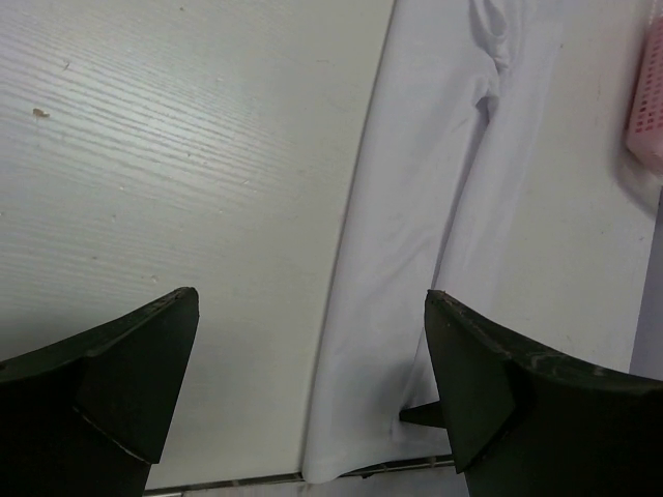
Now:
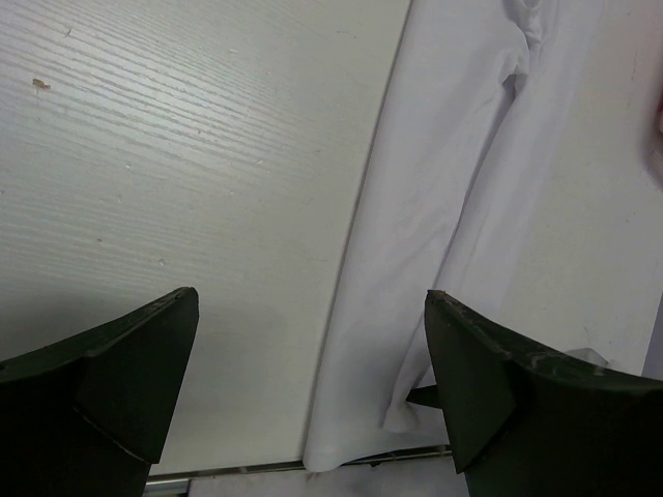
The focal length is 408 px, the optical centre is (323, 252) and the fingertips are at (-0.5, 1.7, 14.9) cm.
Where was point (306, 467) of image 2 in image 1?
[305, 478]
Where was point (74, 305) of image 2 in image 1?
[68, 322]
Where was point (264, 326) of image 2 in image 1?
[254, 342]
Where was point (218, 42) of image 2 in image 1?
[205, 72]
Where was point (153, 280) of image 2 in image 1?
[146, 295]
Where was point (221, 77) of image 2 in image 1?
[208, 103]
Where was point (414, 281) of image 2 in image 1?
[402, 295]
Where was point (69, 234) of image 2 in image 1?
[65, 253]
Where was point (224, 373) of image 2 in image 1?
[217, 388]
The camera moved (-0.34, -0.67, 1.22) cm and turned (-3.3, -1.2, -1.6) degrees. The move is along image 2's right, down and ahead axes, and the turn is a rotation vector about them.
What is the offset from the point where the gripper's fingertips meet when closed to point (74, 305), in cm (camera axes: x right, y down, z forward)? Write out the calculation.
In image 1: (68, 322)
Lens distortion: small
Without the rotation = (68, 322) rotated by (3.3, 1.2, 1.6) degrees = (80, 290)
Parallax in y = 290 - 305 = -15 px
Pixels from centre = 290 - 252 = 38 px
Depth = (focal length * move down - pixels from centre * move ahead) / parallax = (408 * (-0.67) - 38 * 1.22) / (-15) = (-273.36 - 46.36) / (-15) = -319.72 / (-15) = 21.3 cm
Right of the camera: about -13.2 cm
Down from the camera: about 2.8 cm
From the fingertips = (right, down, depth) - fingertips = (-13.2, 2.8, 21.3) - (-0.5, 1.7, 14.9) = (-12.7, 1.1, 6.4) cm
If I closed now, would that point be between the fingertips? no
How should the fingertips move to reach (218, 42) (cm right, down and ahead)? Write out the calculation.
In image 1: (205, 72)
Lens distortion: small
Without the rotation = (205, 72) rotated by (3.3, 1.2, 1.6) degrees = (217, 41)
Parallax in x = 217 - 218 = -1 px, too small to triangulate
Estimated depth: about 23.2 cm
Right of the camera = (x - centre x) * depth / focal length = (218 - 323) * 23.2 / 408 = -6.0 cm
Down from the camera = (y - centre y) * depth / focal length = (42 - 252) * 23.2 / 408 = -11.9 cm
From the fingertips = (right, down, depth) - fingertips = (-6.0, -11.9, 23.2) - (-0.5, 1.7, 14.9) = (-5.5, -13.6, 8.3) cm
If I closed now, would that point be between the fingertips? no
